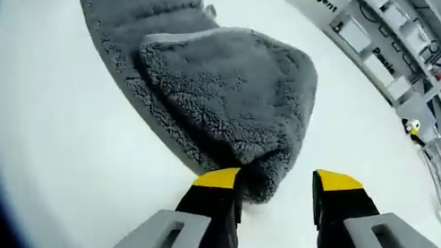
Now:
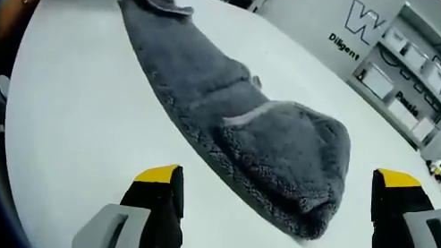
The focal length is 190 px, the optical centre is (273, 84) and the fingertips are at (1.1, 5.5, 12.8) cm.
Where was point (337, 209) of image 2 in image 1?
[293, 162]
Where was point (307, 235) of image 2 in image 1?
[250, 197]
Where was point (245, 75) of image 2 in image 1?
[195, 2]
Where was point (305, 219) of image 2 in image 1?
[245, 175]
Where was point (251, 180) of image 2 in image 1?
[172, 114]
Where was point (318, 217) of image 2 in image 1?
[262, 171]
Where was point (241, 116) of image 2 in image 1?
[171, 34]
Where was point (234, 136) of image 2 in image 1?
[155, 56]
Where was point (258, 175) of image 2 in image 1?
[178, 105]
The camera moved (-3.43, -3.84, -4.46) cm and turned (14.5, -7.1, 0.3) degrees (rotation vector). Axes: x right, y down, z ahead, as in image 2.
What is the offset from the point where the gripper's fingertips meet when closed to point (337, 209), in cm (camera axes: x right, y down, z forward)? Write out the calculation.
In image 1: (293, 162)
Lens distortion: too large to triangulate
Depth ≈ 15.5 cm
Right of the camera ≈ 6.5 cm
Down from the camera ≈ 12.8 cm
Offset = (right, down, depth) - fingertips = (6.5, 12.8, 15.5) - (1.1, 5.5, 12.8) = (5.4, 7.3, 2.7) cm
Between the fingers? no
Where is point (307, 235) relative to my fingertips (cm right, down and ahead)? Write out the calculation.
In image 1: (250, 197)
Lens distortion: too large to triangulate
Depth ≈ 13.4 cm
Right of the camera ≈ 3.2 cm
Down from the camera ≈ 14.1 cm
Offset = (right, down, depth) - fingertips = (3.2, 14.1, 13.4) - (1.1, 5.5, 12.8) = (2.1, 8.6, 0.6) cm
Between the fingers? no
